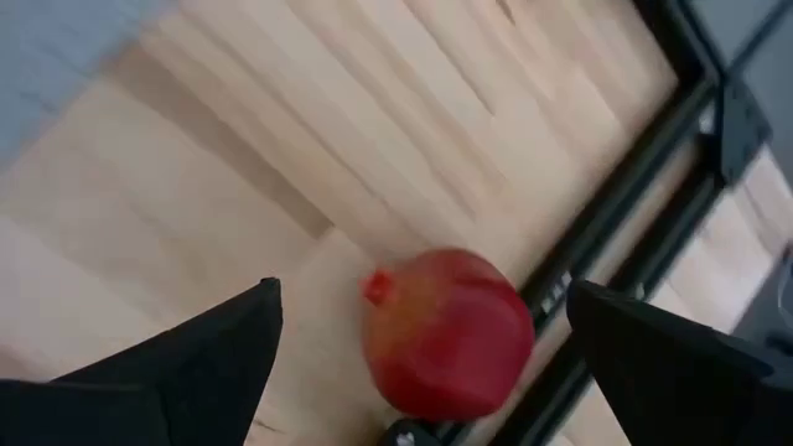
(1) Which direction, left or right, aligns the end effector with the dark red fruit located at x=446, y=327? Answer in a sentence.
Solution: With respect to the fingers, the dark red fruit located at x=446, y=327 is located on the right.
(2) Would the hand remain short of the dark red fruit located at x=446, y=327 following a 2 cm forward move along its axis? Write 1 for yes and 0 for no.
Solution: 1
